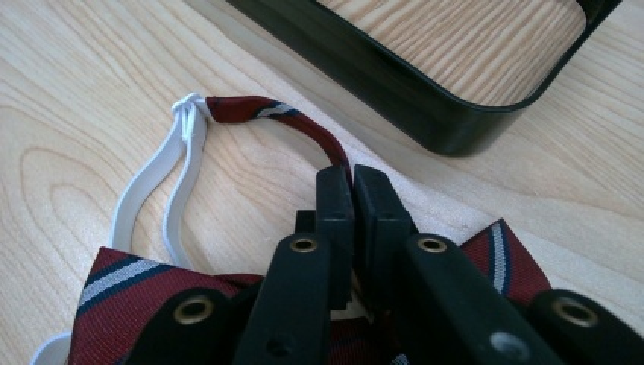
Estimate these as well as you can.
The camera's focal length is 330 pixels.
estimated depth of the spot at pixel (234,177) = 4.7in
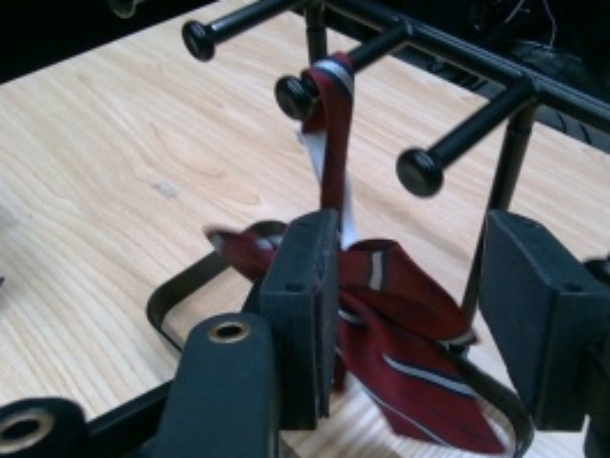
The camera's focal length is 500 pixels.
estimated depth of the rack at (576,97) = 4.9in
